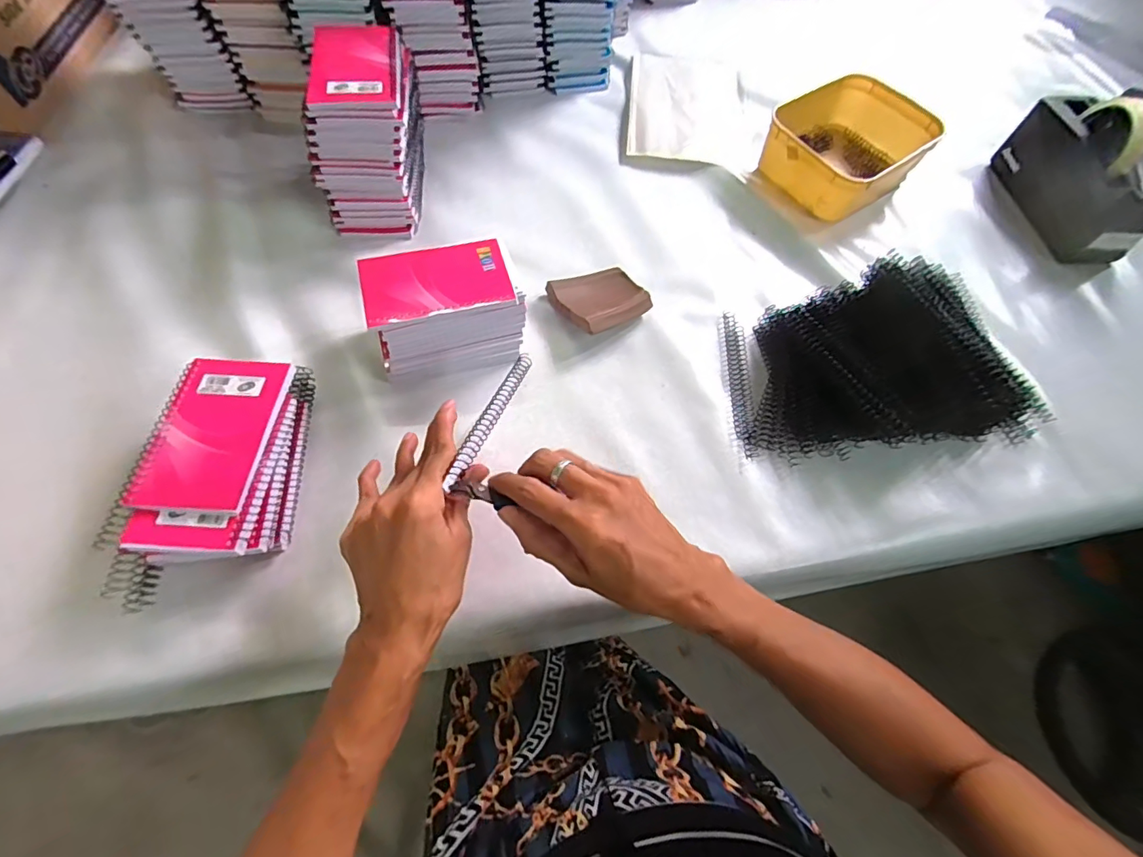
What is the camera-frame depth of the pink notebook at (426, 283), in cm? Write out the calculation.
Edge pixels: (361, 295), (507, 270)
Actual size across the line of sight ≈ 13.4 cm
Size in pixels = √((507 − 361)² + (295 − 270)²) = 148 px
Focal length ≈ 500 px
Depth = focal length × actual size ÷ size in pixels = 500 × 13.4 ÷ 148 = 45.3 cm
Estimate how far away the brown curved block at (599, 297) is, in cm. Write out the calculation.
Edge pixels: (556, 310), (647, 291)
Actual size across the line of sight ≈ 9.9 cm
Size in pixels = √((647 − 556)² + (310 − 291)²) = 93 px
Depth = focal length × actual size ÷ size in pixels = 500 × 9.9 ÷ 93 = 53.2 cm
